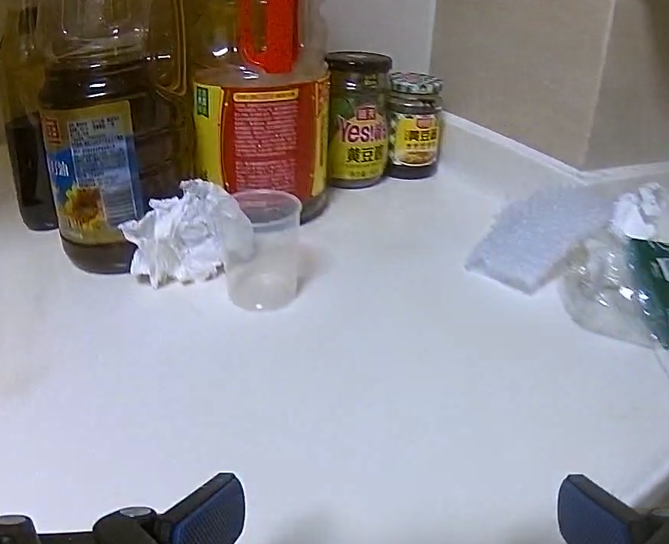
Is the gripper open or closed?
Open, with jaws wide apart
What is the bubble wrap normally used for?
Cushioning fragile items
So how far away from us is the surface at (196, 238) in this picture? (in millimetres)
389 millimetres
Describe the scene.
A white countertop has large bottles and two small jars lined up toward the back. A crumpled white tissue and a clear plastic cup sit in front of the bottles, while bubble wrap and clear plastic packaging lie on the right. Two dark gripper jaws show at the bottom edge.
